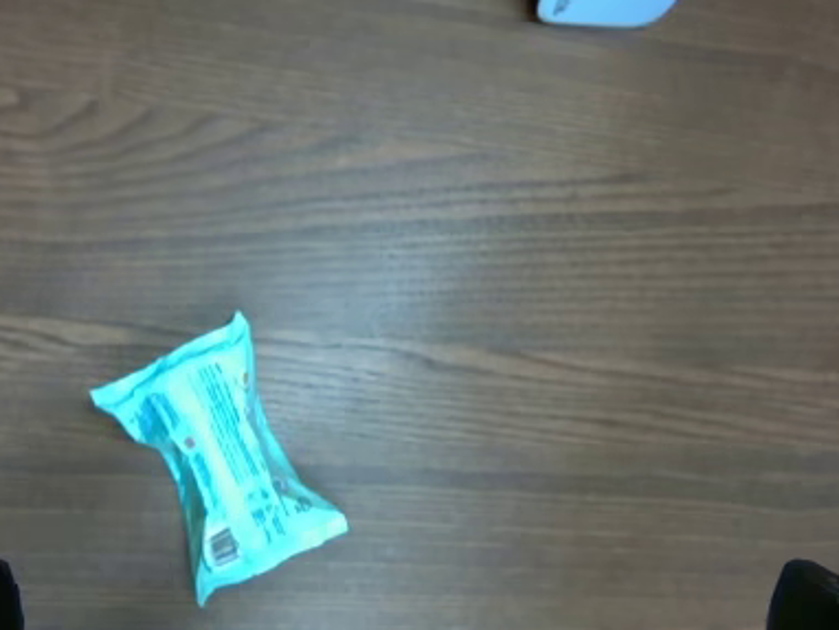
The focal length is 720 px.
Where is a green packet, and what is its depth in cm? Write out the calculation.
Position in the image: (187, 405)
Edge pixels: (167, 355), (277, 565)
Apparent span = sqrt((277 - 167)^2 + (565 - 355)^2) = 237 px
True span ≈ 12.0 cm
Distance from the camera = focal length * true span / apparent span = 720 * 12.0 / 237 = 36.5 cm
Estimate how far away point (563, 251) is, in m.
0.440
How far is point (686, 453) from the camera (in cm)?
44.5
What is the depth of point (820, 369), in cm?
47.3
